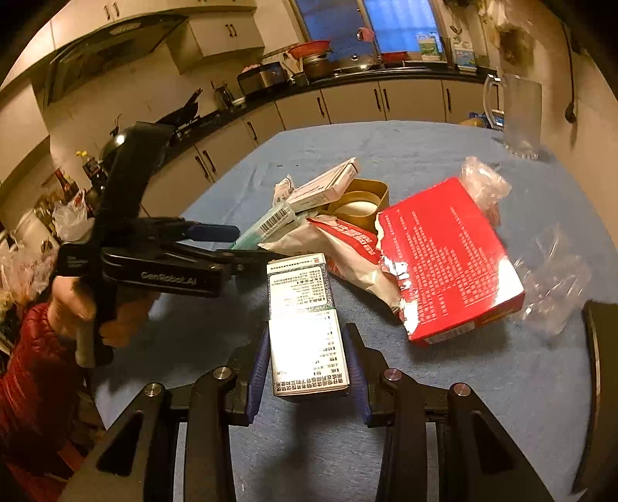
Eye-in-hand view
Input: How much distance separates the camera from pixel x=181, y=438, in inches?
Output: 5.1
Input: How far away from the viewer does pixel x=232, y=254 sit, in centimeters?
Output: 16.0
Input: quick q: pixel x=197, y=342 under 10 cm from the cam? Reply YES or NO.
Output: NO.
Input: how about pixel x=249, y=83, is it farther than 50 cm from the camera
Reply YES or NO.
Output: YES.
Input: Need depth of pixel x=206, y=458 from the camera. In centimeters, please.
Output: 4.2
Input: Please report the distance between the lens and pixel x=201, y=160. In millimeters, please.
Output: 1005
